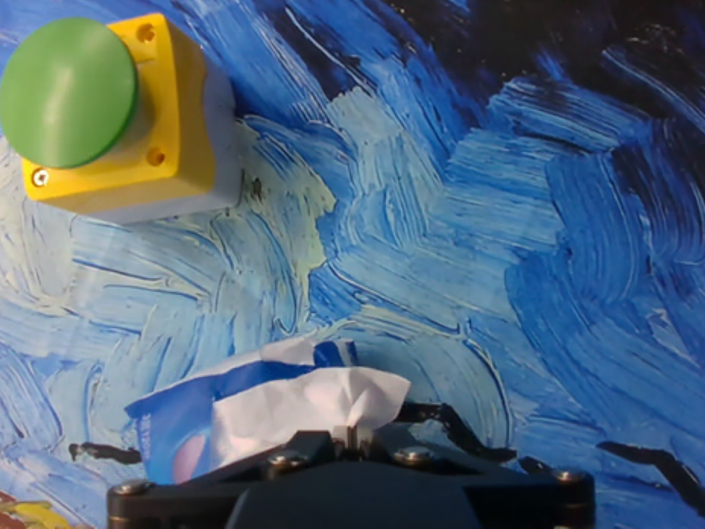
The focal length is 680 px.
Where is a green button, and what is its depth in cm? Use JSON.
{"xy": [70, 82], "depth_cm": 25.8}
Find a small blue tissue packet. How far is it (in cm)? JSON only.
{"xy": [286, 389], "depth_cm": 24.7}
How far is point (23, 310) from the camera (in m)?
0.348
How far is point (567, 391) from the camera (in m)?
0.285
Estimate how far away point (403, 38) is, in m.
0.323
